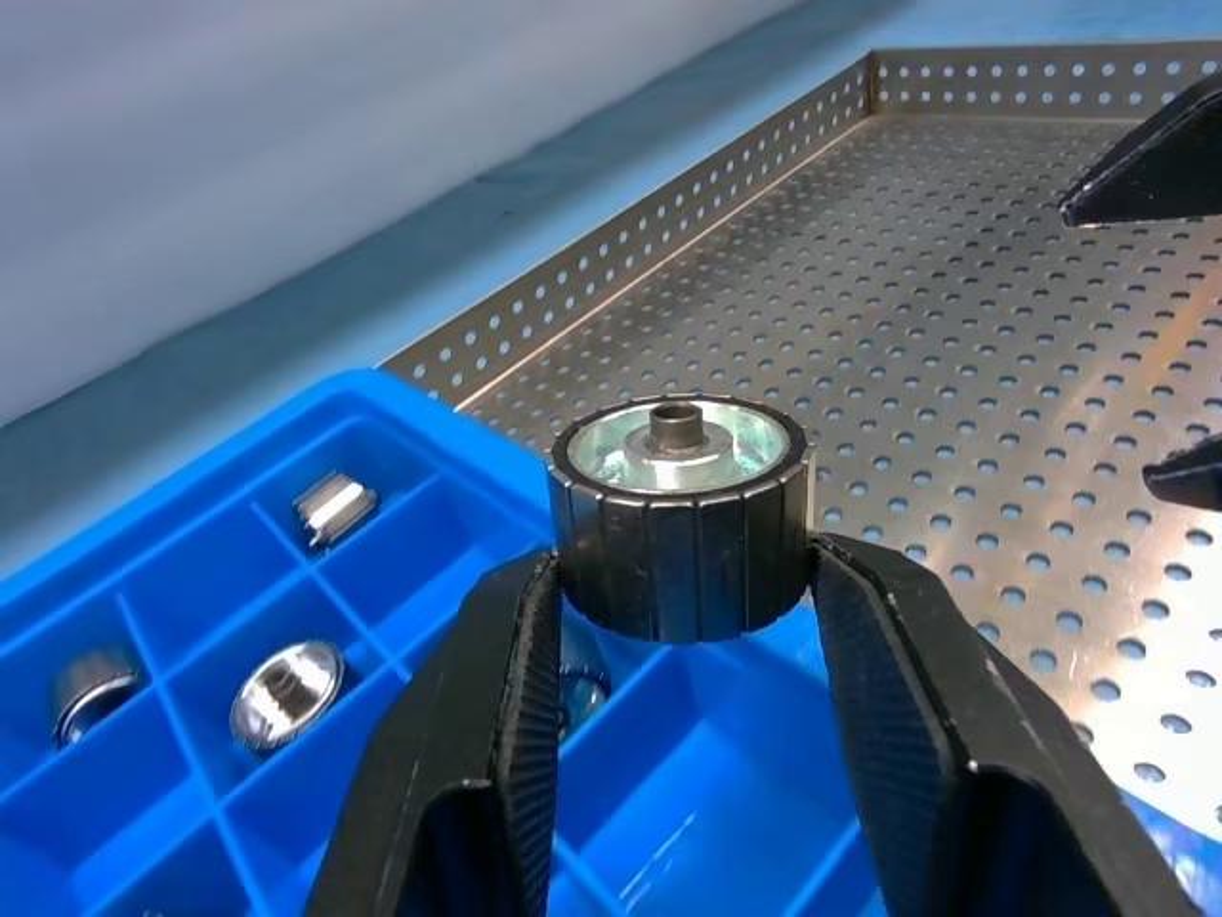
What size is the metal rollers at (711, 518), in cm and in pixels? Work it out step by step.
True size: about 3.2 cm
Edges: (556, 518), (808, 518)
Size in pixels = 808 - 556 = 252 px
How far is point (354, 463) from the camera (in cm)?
27.9
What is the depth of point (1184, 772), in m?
0.178
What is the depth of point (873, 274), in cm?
37.5
